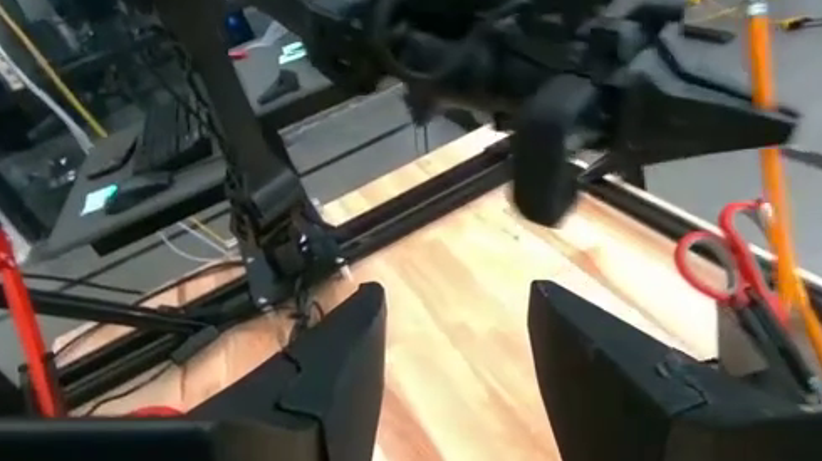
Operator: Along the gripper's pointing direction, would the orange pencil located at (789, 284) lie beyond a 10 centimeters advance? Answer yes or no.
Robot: Yes.
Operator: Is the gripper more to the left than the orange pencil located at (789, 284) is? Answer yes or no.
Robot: Yes.
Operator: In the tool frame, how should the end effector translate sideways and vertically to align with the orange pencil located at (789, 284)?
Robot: Right by 23.2 centimeters / down by 11.3 centimeters.
